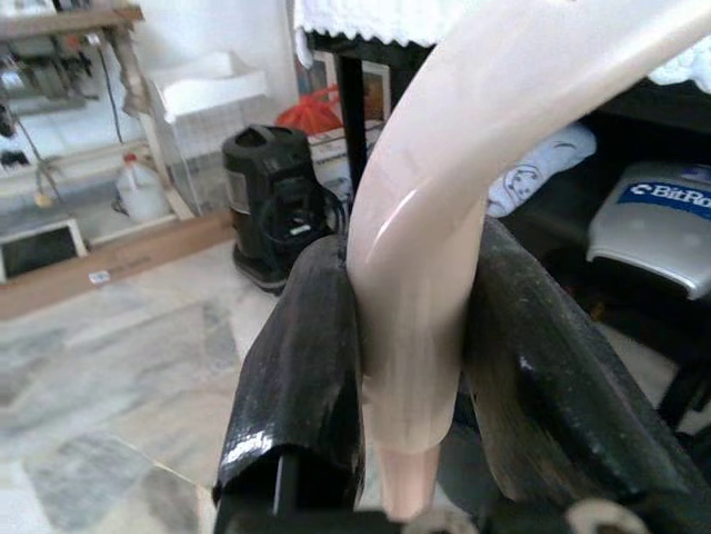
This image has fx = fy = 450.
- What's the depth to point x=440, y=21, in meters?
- Its depth is about 0.778 m.
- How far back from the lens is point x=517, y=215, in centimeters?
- I'd say 69.5 cm.
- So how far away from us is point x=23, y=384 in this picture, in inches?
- Roughly 42.2 in from the viewpoint.
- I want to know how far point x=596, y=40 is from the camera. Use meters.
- That's 0.081 m.
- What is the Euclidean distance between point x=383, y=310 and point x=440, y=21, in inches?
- I'd say 32.8 in.
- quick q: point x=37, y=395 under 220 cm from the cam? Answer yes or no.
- Yes.
